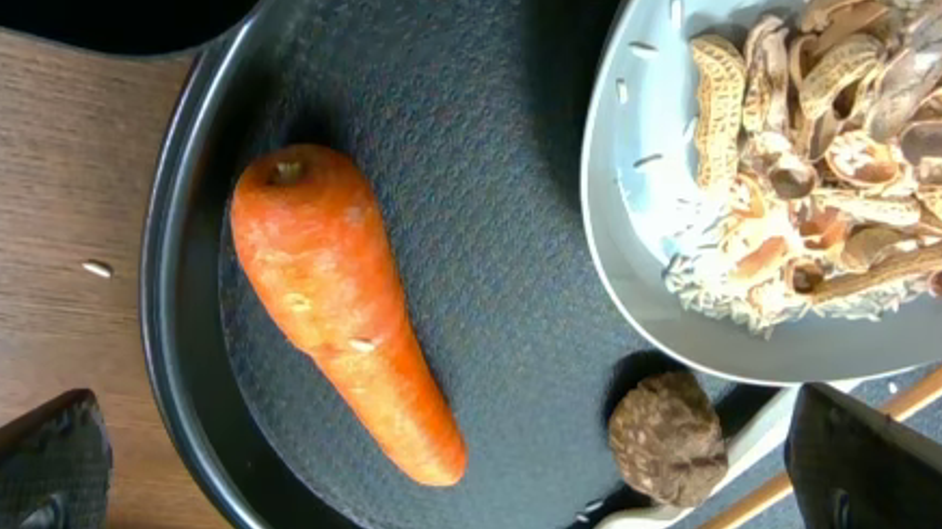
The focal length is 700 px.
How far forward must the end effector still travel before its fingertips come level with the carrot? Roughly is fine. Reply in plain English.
6 cm forward.
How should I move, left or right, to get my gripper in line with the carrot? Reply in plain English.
Hmm, left.
